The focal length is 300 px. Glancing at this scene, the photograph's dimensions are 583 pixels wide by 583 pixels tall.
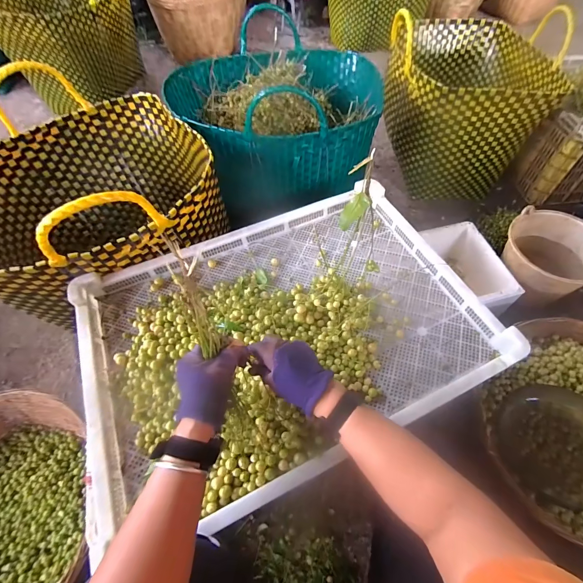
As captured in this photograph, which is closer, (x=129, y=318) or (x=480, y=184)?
(x=129, y=318)

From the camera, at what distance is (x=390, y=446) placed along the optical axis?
1.127 ft

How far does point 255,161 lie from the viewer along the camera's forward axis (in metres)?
0.937

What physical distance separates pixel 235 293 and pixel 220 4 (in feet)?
6.385

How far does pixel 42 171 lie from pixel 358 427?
3.935ft

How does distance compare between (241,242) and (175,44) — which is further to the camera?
(175,44)

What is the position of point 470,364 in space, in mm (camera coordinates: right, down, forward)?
(367, 151, 581)

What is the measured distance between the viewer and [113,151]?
111.9 centimetres

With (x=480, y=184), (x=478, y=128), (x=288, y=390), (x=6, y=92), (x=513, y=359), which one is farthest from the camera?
(x=6, y=92)

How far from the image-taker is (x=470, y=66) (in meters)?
1.379

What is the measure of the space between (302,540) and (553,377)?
0.736 metres

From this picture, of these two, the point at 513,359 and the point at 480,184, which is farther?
the point at 480,184

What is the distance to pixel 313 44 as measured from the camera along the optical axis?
2.212 metres

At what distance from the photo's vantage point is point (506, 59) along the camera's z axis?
4.173ft

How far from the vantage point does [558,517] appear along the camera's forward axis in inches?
20.91

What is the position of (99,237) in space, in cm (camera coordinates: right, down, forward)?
(-69.1, -18.9, 119.0)

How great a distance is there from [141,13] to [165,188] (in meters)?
1.738

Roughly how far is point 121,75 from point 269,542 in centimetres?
220.1

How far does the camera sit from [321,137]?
34.80 inches

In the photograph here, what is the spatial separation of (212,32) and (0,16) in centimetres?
94.8

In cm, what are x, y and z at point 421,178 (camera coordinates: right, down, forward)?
(54.8, -45.9, 125.2)

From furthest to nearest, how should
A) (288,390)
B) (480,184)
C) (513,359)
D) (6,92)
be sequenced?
1. (6,92)
2. (480,184)
3. (513,359)
4. (288,390)

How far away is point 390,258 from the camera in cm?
76.1
